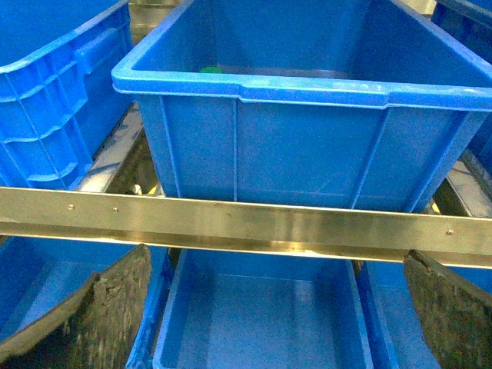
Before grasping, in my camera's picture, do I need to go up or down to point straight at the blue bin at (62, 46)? Up
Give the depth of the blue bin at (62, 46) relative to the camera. 34.6cm
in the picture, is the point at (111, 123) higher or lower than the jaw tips Higher
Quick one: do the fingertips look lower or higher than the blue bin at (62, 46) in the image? Lower
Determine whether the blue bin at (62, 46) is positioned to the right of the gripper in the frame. No
